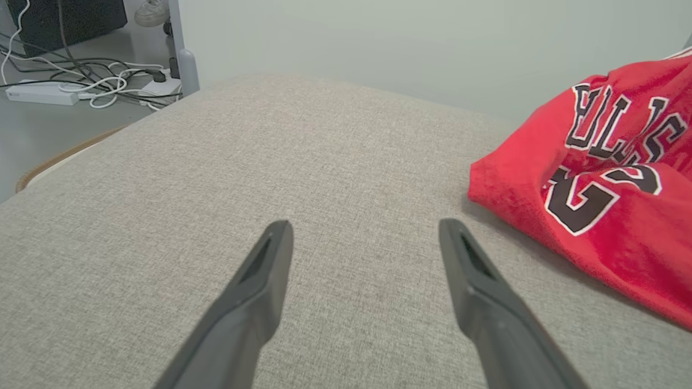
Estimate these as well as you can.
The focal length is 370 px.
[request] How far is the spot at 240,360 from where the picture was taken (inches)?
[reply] About 2.8 inches.
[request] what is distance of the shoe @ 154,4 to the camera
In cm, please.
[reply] About 149.0 centimeters.
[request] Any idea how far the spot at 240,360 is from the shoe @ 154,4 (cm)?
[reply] approx 178.6 centimeters
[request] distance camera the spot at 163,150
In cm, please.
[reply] The depth is 31.8 centimeters.
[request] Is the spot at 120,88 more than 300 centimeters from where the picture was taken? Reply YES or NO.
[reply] NO.
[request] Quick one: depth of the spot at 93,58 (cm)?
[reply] 138.1 centimeters, roughly.
